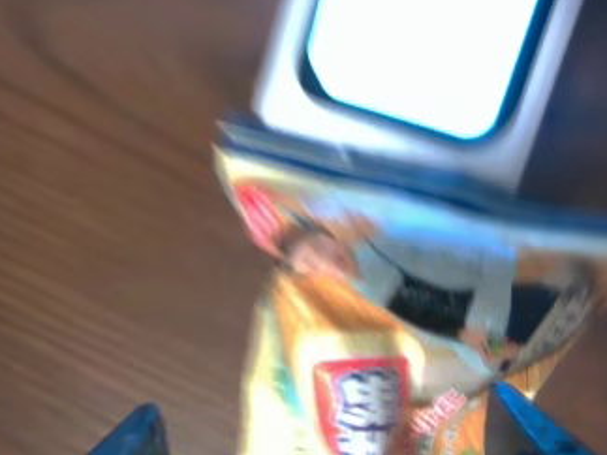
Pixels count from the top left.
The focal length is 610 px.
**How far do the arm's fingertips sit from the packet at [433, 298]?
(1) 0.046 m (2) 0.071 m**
(2) 0.071 m

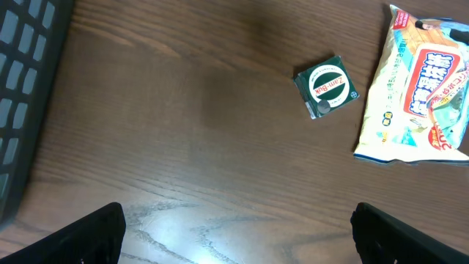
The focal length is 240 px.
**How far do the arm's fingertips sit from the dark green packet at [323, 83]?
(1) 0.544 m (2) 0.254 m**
(2) 0.254 m

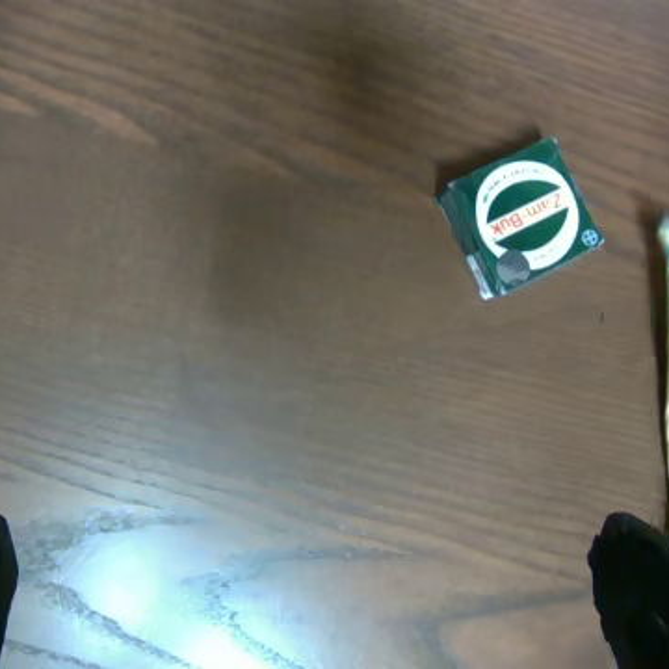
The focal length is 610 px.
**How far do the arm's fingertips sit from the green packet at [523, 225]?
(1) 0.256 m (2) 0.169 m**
(1) 0.256 m

